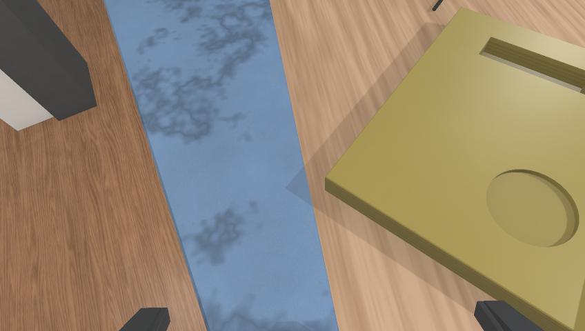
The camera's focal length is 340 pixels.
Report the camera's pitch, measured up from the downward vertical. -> 30 degrees
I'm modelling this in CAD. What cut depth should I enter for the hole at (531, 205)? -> 0.003 meters
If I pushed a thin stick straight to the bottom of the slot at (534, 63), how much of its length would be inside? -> 0.012 meters
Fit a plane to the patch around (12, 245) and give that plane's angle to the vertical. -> 90 degrees
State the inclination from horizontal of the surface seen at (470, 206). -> 0 degrees
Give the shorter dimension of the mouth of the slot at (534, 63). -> 0.019 meters
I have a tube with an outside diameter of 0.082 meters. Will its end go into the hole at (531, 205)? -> No
